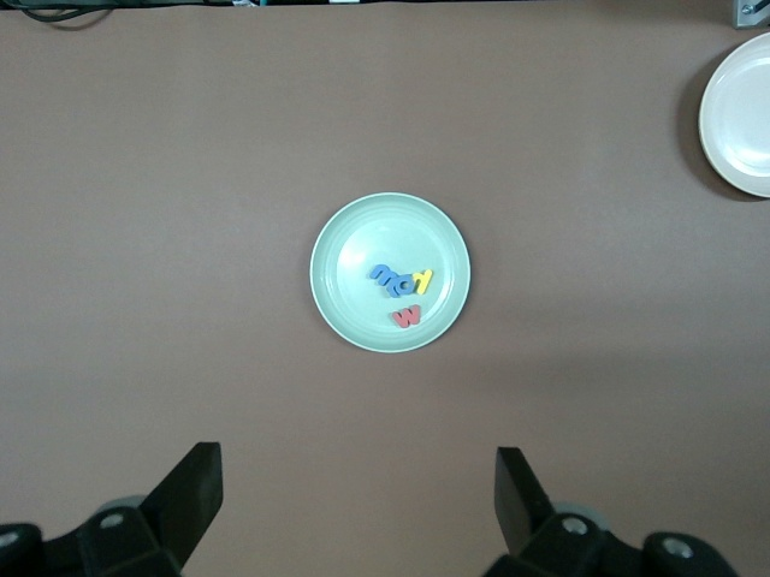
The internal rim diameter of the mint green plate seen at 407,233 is 18.8 cm.
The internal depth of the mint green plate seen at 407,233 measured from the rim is 2.0 cm.
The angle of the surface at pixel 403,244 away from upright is 89 deg.
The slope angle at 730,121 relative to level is 6 deg.
